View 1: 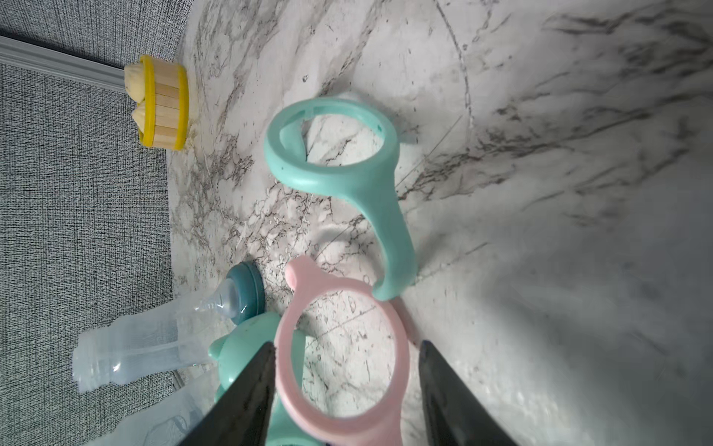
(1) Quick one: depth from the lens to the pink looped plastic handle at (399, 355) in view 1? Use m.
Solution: 0.128
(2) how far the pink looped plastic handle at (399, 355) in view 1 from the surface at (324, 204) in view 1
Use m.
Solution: 0.108
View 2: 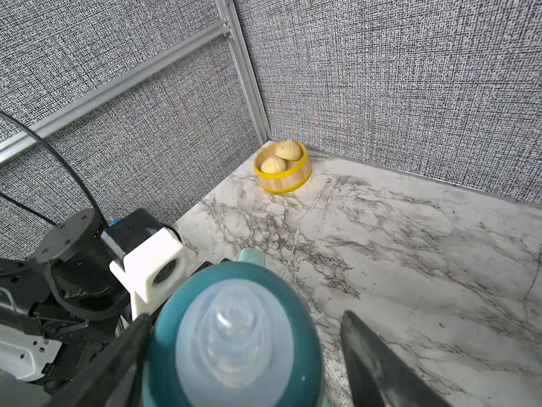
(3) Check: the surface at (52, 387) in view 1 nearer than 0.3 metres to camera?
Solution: no
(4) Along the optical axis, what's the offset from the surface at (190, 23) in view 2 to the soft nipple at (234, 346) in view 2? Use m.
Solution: -0.565
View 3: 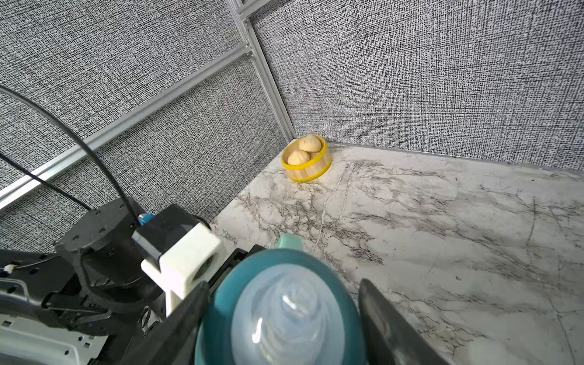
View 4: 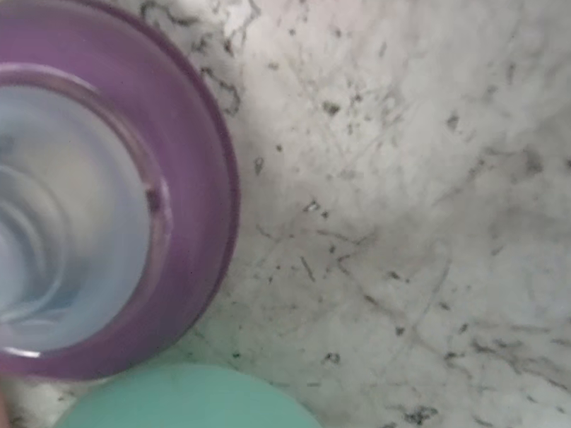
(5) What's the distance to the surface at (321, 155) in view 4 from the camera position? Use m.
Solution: 0.100
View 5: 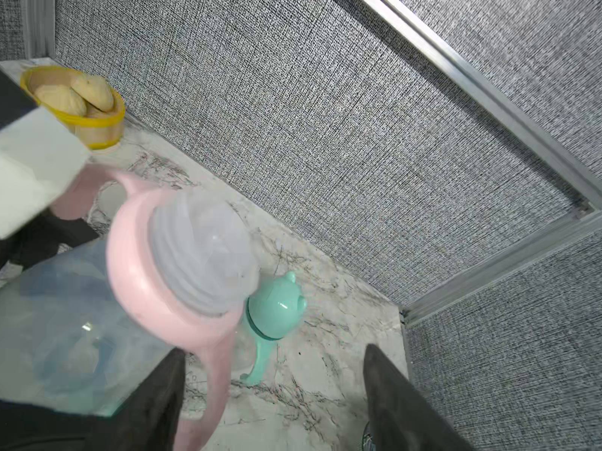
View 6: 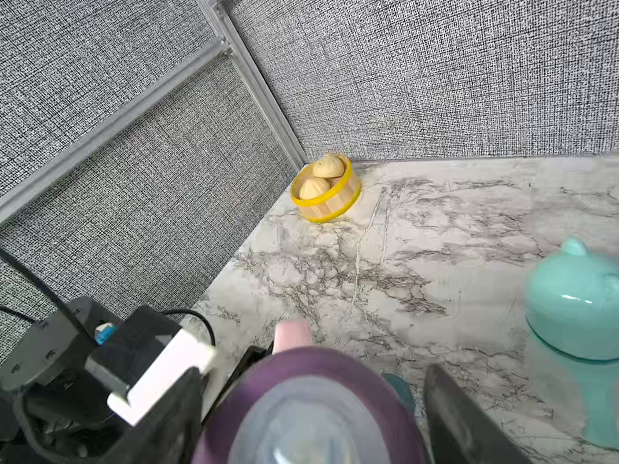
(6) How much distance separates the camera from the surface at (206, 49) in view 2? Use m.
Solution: 0.701
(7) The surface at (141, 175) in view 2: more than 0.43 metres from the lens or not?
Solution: yes
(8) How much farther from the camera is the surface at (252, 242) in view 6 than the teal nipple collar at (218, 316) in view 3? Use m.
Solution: 0.724
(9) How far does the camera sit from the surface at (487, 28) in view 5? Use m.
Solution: 0.454
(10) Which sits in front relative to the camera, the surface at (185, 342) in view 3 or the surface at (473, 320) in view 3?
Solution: surface at (185, 342) in view 3
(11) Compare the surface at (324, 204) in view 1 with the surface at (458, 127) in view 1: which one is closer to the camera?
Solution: surface at (458, 127) in view 1
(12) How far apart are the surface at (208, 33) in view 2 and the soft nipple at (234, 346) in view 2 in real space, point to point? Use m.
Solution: 0.816
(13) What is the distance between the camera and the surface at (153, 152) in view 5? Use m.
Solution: 0.573
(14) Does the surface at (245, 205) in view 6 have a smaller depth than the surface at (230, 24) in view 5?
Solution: no
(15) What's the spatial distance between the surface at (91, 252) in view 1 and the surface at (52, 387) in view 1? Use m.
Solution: 0.282
